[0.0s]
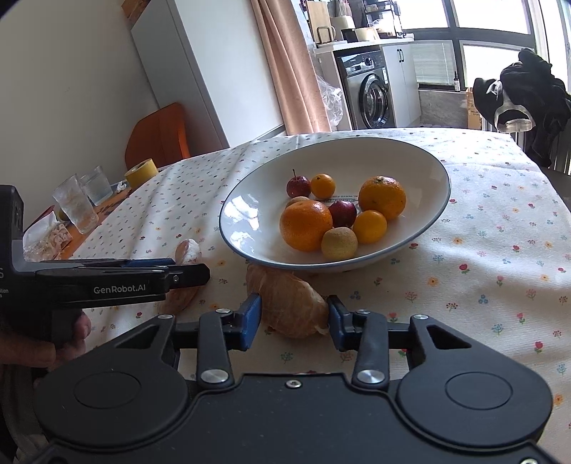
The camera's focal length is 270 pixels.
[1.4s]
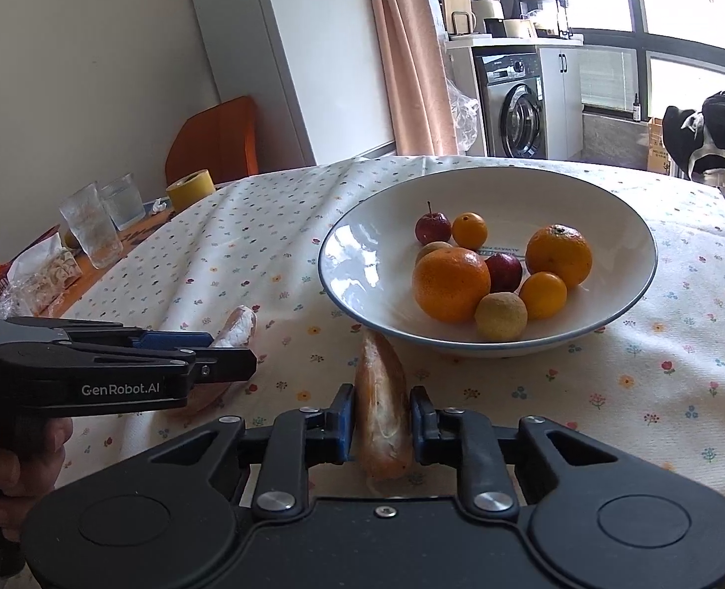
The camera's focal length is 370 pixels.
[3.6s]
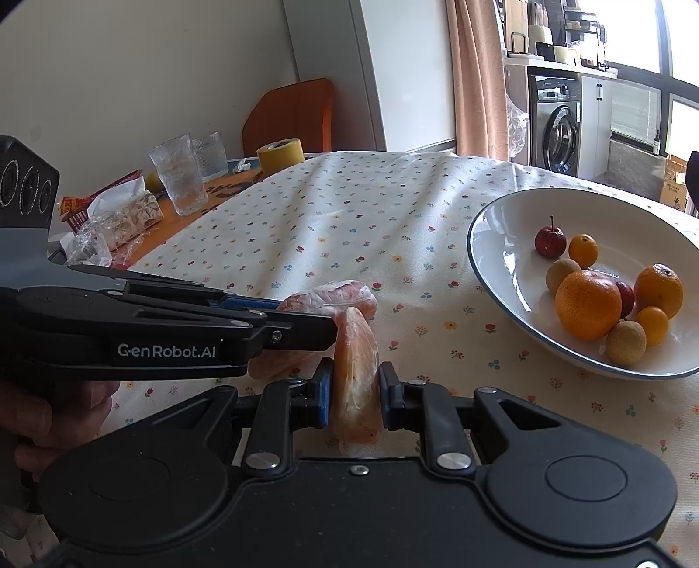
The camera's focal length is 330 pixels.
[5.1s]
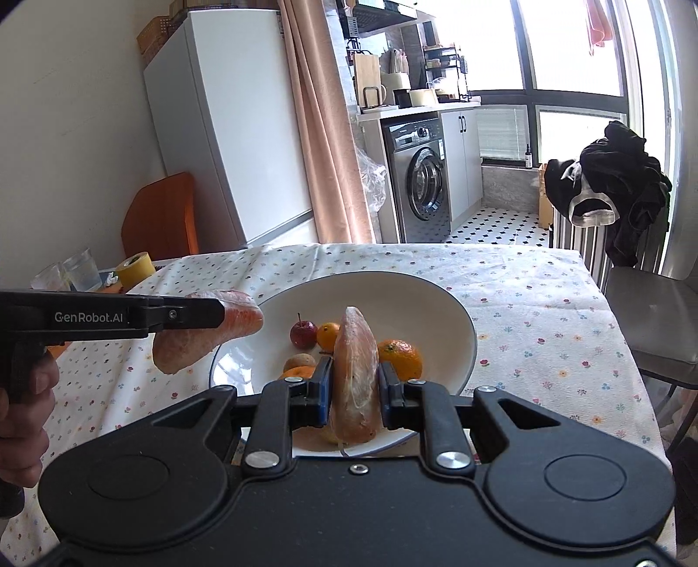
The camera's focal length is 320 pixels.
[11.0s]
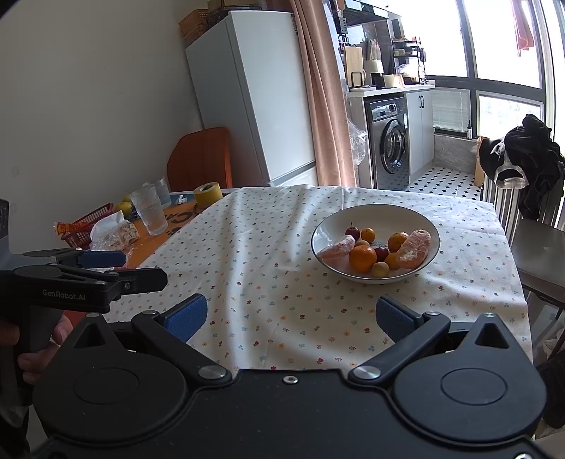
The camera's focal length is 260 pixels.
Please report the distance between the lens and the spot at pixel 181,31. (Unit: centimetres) The depth is 112.7 centimeters.
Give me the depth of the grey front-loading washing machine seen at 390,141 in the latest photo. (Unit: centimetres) Around 184.2 centimeters.
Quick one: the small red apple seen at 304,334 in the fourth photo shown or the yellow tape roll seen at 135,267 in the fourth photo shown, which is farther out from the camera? The yellow tape roll sits farther back.
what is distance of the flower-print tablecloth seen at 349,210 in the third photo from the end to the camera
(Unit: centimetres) About 35.9 centimeters from the camera.
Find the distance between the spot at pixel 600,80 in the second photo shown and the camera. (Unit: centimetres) 190.3 centimeters.
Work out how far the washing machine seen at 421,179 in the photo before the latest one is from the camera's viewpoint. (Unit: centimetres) I'd estimate 179.6 centimeters.
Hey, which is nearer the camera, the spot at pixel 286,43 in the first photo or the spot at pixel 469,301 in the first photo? The spot at pixel 469,301 in the first photo is closer to the camera.
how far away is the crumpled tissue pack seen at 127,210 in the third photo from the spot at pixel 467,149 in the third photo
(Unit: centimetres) Just about 112.1 centimeters.
